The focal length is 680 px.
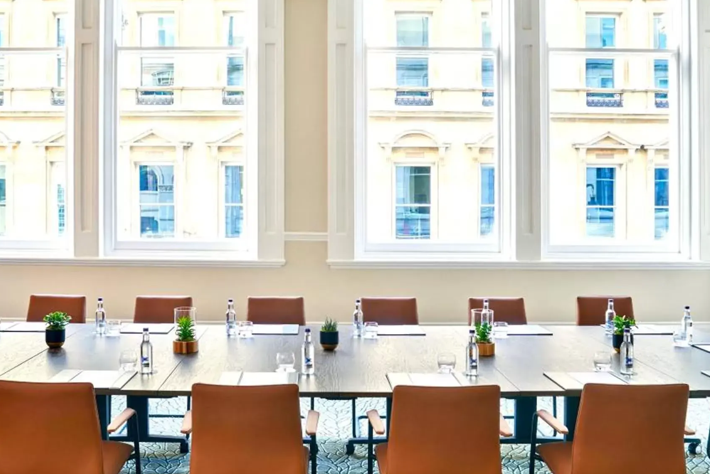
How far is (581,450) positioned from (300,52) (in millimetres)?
4512

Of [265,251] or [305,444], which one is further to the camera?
[265,251]

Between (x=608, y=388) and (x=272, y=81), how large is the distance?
438 cm

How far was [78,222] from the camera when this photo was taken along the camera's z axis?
6304mm

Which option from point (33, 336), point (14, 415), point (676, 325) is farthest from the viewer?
point (676, 325)

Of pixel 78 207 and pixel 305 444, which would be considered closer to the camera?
pixel 305 444

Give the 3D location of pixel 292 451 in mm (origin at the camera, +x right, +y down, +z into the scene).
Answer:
(-256, 869, 2808)

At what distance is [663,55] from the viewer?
6.62 m

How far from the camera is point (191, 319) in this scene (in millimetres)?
3885

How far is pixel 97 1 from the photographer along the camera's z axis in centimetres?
622

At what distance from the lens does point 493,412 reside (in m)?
2.83

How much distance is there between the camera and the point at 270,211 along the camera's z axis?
20.7 ft

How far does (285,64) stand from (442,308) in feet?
8.86

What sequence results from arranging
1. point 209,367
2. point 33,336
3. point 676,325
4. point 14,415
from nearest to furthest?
point 14,415 < point 209,367 < point 33,336 < point 676,325

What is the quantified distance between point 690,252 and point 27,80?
6590 mm

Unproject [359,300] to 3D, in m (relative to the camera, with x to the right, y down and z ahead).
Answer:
(0.03, 0.43, 4.72)

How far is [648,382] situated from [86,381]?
254 cm

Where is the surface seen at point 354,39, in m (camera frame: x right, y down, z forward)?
(-0.01, -1.83, 6.27)

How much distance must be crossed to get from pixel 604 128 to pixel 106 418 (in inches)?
203

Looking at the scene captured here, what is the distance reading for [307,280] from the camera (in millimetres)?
6404

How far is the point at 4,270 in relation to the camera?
6347 millimetres

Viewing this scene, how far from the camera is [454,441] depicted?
2824 mm
